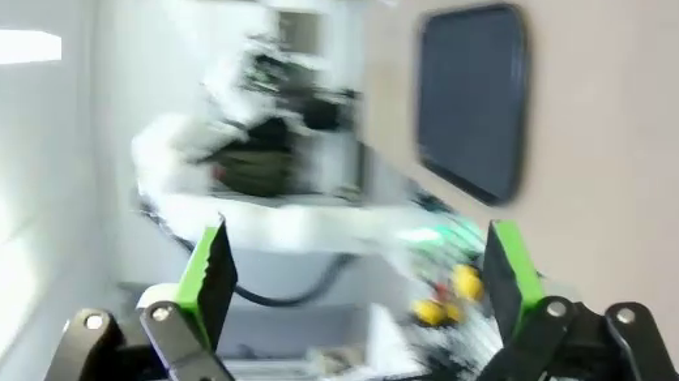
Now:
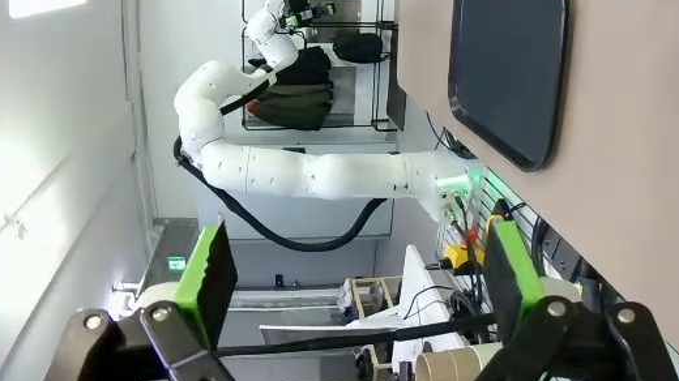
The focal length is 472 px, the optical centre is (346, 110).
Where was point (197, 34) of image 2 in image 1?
[160, 98]
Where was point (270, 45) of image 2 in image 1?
[239, 101]
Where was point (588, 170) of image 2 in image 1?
[555, 197]
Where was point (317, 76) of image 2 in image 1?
[281, 143]
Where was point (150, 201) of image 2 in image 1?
[114, 266]
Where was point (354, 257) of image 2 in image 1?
[320, 323]
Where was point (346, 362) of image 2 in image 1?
out of view
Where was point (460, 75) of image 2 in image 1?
[423, 122]
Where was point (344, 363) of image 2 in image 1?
out of view
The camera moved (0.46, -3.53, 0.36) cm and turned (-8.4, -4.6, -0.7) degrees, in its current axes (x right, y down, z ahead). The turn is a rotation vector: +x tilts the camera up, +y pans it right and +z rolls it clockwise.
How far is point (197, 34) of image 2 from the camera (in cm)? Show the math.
Same point in image 1: (160, 98)
Lens distortion: too large to triangulate
Estimated depth ~ 423.1 cm
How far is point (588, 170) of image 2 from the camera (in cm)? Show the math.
Same point in image 1: (555, 197)
Lens distortion: too large to triangulate
Estimated depth ~ 46.3 cm
